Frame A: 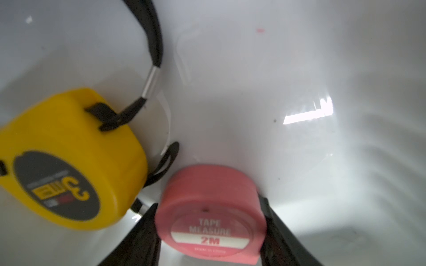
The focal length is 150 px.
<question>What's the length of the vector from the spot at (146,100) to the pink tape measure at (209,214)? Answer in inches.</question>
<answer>~2.1 in</answer>
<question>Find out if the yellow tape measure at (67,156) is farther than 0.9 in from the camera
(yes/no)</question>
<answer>yes</answer>
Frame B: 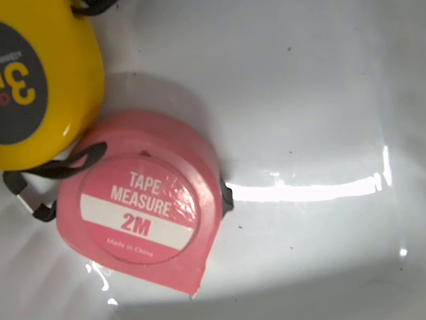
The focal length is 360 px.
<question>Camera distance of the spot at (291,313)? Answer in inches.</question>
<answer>~6.4 in</answer>
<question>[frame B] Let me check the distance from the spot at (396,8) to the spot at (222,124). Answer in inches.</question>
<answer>~2.4 in</answer>
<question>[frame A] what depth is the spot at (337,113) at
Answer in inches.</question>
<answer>~2.3 in</answer>
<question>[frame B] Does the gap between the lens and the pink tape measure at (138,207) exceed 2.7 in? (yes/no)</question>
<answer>yes</answer>
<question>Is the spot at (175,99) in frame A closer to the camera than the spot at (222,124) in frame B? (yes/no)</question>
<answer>yes</answer>
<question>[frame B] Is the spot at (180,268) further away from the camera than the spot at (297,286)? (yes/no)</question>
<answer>no</answer>
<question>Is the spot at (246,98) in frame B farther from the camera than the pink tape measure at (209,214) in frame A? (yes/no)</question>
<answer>yes</answer>
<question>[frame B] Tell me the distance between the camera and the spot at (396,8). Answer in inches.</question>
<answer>~4.2 in</answer>
